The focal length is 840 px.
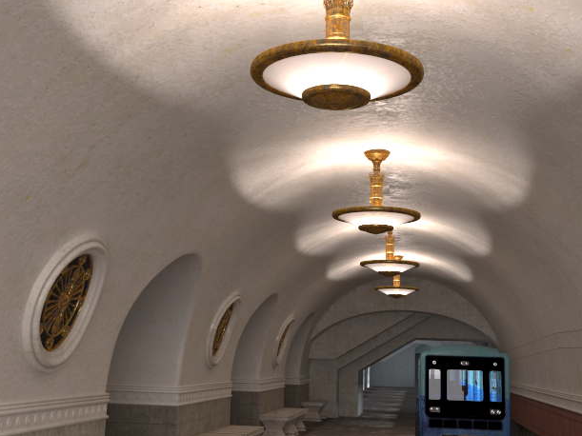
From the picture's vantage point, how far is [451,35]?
19.7 ft

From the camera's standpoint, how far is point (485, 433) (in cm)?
2048

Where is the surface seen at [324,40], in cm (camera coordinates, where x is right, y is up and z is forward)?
(18, 93, 441)

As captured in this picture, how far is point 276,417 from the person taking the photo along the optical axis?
1717 centimetres

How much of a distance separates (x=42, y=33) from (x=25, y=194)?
1.54 metres

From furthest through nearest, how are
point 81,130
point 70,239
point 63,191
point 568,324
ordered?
point 568,324, point 70,239, point 63,191, point 81,130

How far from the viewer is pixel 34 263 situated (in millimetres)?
6630

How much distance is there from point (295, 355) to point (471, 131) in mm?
15809

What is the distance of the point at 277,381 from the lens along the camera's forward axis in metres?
19.4

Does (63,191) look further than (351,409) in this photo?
No

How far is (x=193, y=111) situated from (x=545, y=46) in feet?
9.42

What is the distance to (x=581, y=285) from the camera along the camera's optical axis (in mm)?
10392

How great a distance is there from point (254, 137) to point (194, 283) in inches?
134

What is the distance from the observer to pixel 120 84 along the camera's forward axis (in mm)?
5861

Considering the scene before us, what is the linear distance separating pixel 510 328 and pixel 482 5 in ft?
49.0

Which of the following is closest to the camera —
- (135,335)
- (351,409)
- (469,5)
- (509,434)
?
(469,5)

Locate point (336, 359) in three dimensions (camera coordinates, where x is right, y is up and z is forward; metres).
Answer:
(1.36, -4.21, 25.26)

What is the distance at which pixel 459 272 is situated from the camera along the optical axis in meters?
19.0

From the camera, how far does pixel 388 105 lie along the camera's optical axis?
792 centimetres

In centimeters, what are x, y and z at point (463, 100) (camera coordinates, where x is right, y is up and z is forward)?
(151, 103, 734)

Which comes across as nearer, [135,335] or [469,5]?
[469,5]

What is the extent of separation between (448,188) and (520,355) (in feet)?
30.7

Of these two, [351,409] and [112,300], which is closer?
[112,300]
